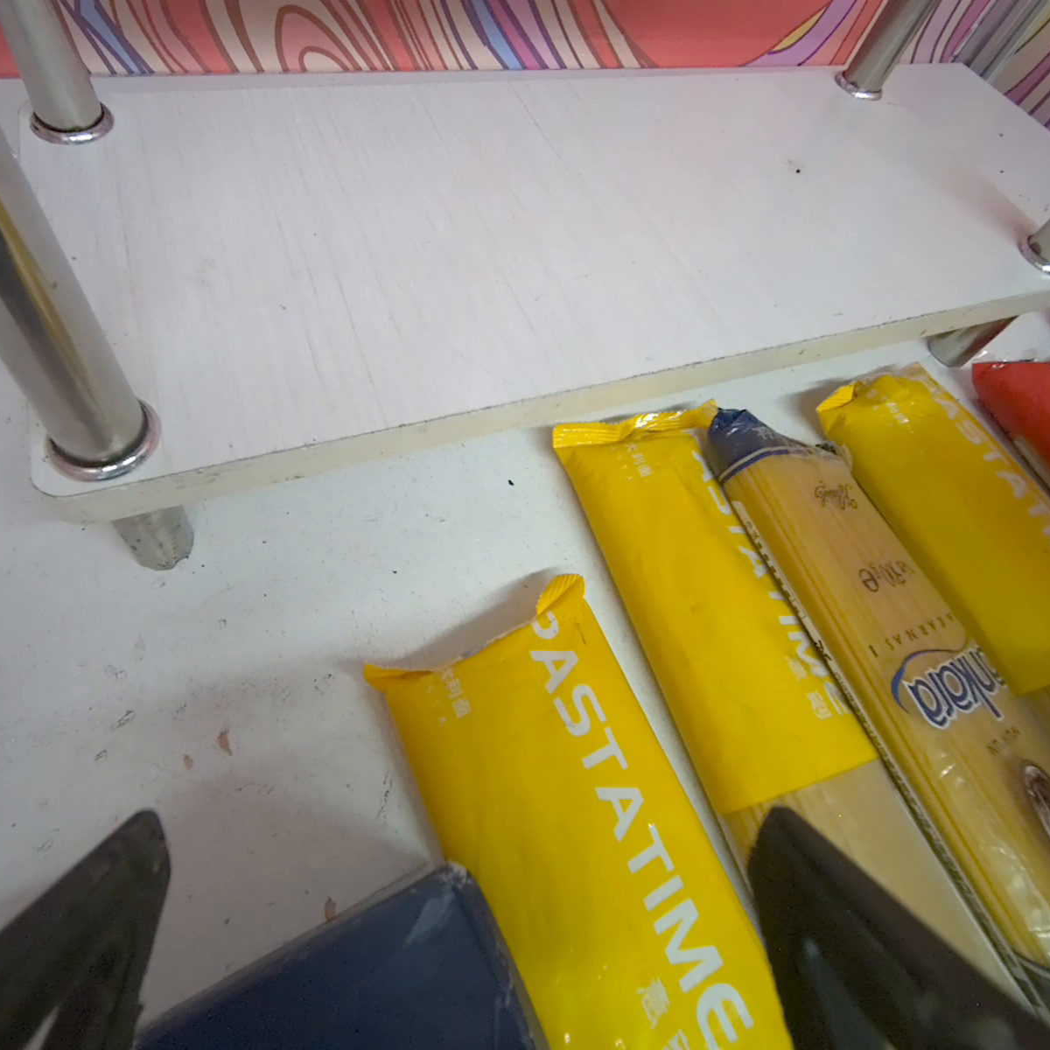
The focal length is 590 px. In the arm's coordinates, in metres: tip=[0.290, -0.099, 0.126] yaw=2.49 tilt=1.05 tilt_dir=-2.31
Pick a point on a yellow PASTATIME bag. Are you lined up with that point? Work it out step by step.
Yellow PASTATIME bag: pixel (1032, 588)
Spot straight below the gripper: (424, 871)
Gap right in the picture ≈ 0.278 m
Gap up in the picture ≈ 0.107 m
Picture right, in the arm's axes = (cos(yaw), sin(yaw)) = (cos(2.49), sin(2.49)) = (-0.795, 0.606)
Picture up, in the arm's axes = (-sin(yaw), cos(yaw)) = (-0.606, -0.795)
Move = gap right × picture right + gap up × picture up = 0.278 × (-0.795, 0.606) + 0.107 × (-0.606, -0.795) = (-0.286, 0.083) m
Target = tip + move = (0.290, -0.099) + (-0.286, 0.083) = (0.004, -0.016) m
Length of the move = √((-0.286)² + 0.083²) = 0.298 m
Lined up (within 0.02 m)? 0.298 ≥ 0.02, so no
